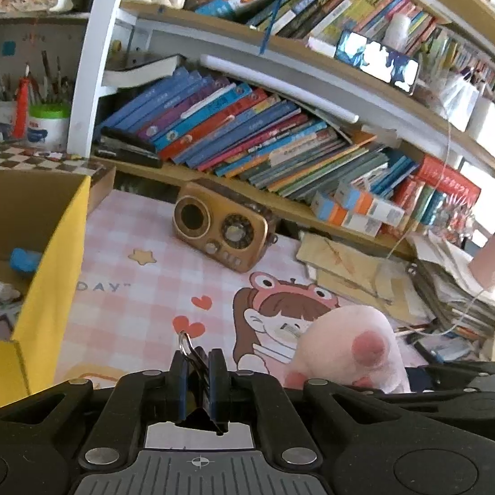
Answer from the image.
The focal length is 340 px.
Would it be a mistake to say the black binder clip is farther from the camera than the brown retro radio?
Yes.

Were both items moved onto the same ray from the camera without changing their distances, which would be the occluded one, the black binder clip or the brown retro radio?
The brown retro radio.

